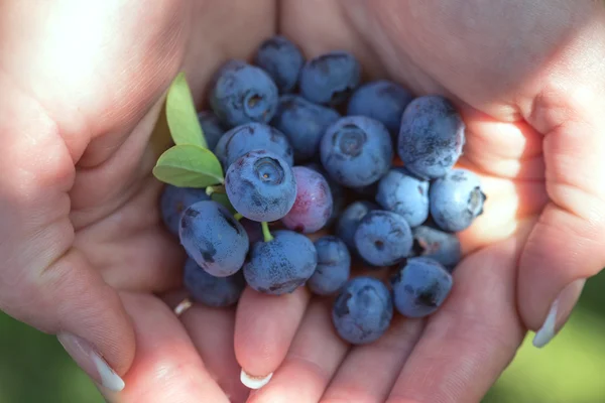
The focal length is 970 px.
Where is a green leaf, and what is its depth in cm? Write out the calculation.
Pixel: (184, 114)
Edges: (174, 78), (190, 143)
Size in the image = sqrt((190 - 174)^2 + (143 - 78)^2) = 67 px
Physical size: about 1.4 cm
Distance from the camera = focal length * physical size / size in the image = 970 * 1.4 / 67 = 20.3 cm
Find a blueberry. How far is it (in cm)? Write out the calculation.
Pixel: (431, 136)
Edges: (427, 177), (435, 95)
Size in the image = sqrt((435 - 427)^2 + (177 - 95)^2) = 82 px
Physical size: about 1.8 cm
Distance from the camera = focal length * physical size / size in the image = 970 * 1.8 / 82 = 21.3 cm
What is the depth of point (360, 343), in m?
0.208
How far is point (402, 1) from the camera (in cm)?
22.0
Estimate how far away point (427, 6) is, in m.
0.215
